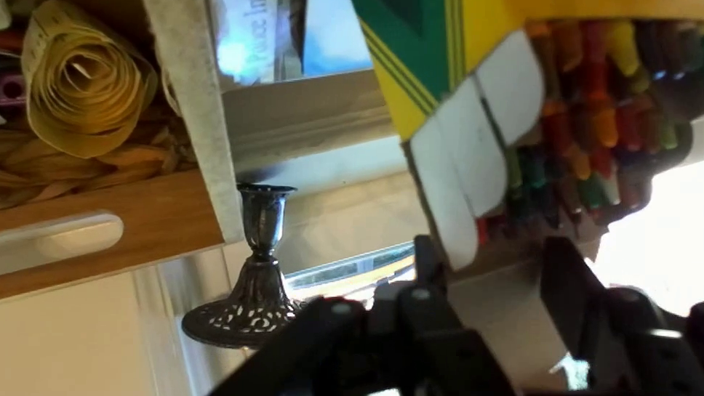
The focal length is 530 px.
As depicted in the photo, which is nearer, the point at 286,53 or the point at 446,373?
the point at 446,373

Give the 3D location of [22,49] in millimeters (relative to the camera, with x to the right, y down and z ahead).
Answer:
(-145, -66, 250)

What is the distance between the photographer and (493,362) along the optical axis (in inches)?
3.62

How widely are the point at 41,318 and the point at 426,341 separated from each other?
1.010ft

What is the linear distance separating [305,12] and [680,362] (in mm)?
191

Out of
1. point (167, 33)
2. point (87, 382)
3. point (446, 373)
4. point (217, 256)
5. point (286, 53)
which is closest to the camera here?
point (446, 373)

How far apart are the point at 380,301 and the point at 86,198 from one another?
0.22m

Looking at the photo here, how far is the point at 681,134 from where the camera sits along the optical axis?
130 millimetres

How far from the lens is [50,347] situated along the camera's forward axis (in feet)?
1.07

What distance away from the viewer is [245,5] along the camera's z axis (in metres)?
0.22

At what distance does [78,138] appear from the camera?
0.27m

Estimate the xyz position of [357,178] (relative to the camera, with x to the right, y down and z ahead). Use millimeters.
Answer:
(5, -15, 412)

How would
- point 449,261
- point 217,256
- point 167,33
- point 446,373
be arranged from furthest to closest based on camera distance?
point 217,256, point 449,261, point 167,33, point 446,373

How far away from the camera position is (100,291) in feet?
1.10

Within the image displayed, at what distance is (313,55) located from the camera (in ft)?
0.84

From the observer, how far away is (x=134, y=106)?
0.28 meters

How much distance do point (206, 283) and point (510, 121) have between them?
31.8cm

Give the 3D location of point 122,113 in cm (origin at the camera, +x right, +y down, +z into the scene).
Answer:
(-11.4, -4.2, 27.8)

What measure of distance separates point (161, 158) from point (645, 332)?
25.6 cm

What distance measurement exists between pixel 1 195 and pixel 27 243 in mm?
27

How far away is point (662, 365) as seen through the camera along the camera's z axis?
0.291ft

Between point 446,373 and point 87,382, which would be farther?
point 87,382

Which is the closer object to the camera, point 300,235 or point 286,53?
point 286,53
